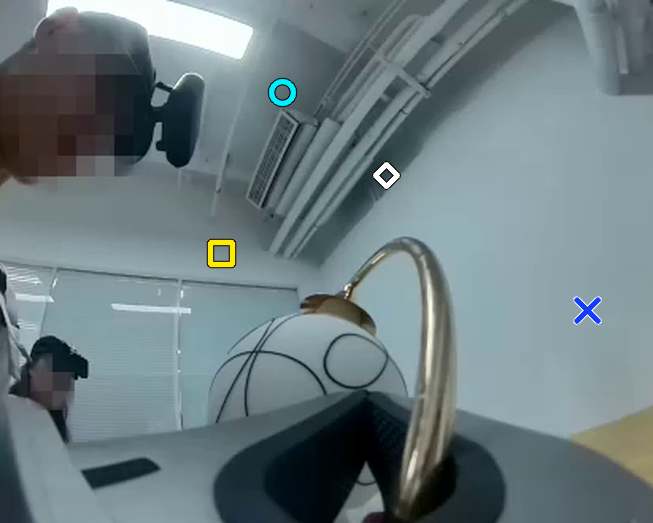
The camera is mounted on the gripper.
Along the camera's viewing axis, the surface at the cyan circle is 1.94 m out.
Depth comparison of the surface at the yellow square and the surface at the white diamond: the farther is the surface at the yellow square.
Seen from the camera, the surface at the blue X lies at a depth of 0.65 m.
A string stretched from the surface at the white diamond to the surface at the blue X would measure 1.78 m.
